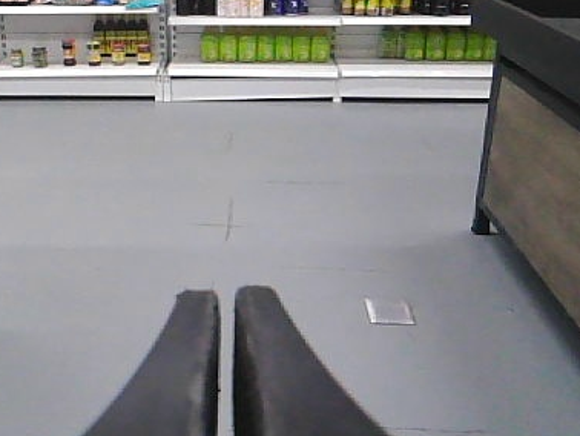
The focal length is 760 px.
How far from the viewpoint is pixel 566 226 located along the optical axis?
1.801 metres

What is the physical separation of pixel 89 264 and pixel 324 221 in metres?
0.788

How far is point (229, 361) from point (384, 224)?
1.120 meters

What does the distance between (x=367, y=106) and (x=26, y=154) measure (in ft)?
5.580

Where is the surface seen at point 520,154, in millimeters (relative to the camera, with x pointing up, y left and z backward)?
(172, -606, -2075)

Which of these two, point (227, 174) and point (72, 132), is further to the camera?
point (72, 132)

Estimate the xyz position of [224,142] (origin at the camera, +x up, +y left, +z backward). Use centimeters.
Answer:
(33.1, 28.5, -328.9)

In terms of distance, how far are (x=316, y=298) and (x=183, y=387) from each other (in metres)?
1.999

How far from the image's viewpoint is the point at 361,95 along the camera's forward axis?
12.879 feet

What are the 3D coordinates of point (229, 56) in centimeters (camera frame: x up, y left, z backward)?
(86.3, 32.2, -398.0)

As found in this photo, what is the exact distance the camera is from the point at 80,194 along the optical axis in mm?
2699

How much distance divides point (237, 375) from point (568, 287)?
1.828m

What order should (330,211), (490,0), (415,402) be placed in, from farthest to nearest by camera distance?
(330,211) > (490,0) > (415,402)

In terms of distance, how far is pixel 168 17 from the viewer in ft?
13.030

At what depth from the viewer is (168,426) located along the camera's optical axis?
0.261ft

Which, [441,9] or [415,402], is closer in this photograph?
[415,402]

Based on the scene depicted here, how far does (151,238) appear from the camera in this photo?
2.373m

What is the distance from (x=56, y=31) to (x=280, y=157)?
1.719 m

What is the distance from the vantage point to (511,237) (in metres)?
2.181

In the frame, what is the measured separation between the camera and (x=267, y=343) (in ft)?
0.326

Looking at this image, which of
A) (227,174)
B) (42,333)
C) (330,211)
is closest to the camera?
(42,333)

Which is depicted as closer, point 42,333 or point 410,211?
point 42,333

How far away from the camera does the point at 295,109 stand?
3767mm
